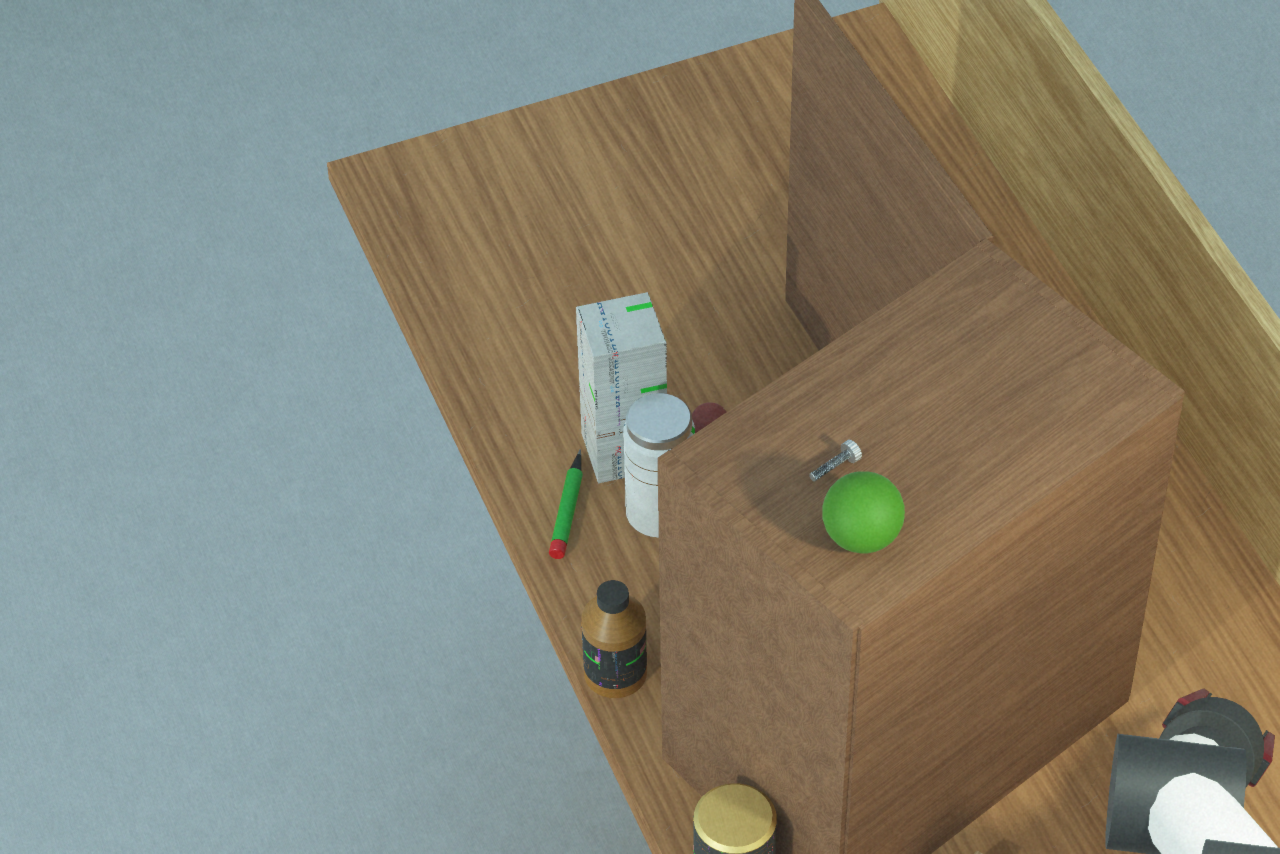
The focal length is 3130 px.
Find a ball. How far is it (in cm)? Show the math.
Position in the image: (863, 512)
Opposite edges: (822, 512), (904, 512)
Apparent size = 904 - 822 = 82 px
Physical size ~ 6.6 cm
Distance from the camera = focal length * physical size / apparent size = 3130 * 6.6 / 82 = 251.9 cm
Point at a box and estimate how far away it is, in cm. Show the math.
Position in the image: (616, 373)
Opposite edges: (580, 389), (666, 385)
Apparent size = sqrt((666 - 580)**2 + (389 - 385)**2) = 86 px
Physical size ~ 8.8 cm
Distance from the camera = focal length * physical size / apparent size = 3130 * 8.8 / 86 = 320.3 cm
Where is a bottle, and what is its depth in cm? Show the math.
Position in the image: (614, 641)
Opposite edges: (582, 640), (645, 637)
Apparent size = sqrt((645 - 582)**2 + (640 - 637)**2) = 63 px
Physical size ~ 5.9 cm
Distance from the camera = focal length * physical size / apparent size = 3130 * 5.9 / 63 = 293.1 cm
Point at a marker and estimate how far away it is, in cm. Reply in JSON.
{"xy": [566, 509], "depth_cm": 313.4}
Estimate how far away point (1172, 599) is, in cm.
307.0
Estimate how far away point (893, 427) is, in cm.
263.9
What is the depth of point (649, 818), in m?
2.914
